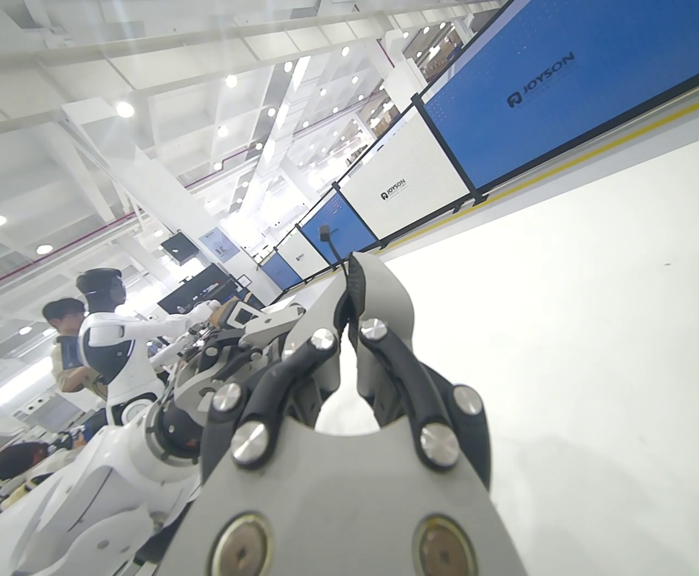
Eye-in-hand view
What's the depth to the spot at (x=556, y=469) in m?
0.16 metres
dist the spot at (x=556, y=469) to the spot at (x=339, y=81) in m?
6.96 metres
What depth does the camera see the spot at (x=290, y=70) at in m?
4.28 metres
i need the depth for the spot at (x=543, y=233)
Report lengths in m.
0.36 metres
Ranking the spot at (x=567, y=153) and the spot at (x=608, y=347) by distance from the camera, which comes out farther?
The spot at (x=567, y=153)
